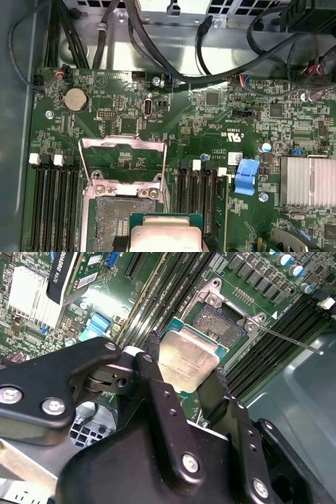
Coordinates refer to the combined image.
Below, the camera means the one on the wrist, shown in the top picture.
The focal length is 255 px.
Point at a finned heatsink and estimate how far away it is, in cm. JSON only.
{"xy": [309, 180], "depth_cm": 21.4}
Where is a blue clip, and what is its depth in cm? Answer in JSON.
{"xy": [246, 175], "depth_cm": 22.1}
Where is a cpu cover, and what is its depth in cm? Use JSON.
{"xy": [123, 143], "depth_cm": 22.6}
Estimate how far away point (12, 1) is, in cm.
19.0
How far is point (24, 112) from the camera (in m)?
0.220
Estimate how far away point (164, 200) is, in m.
0.221
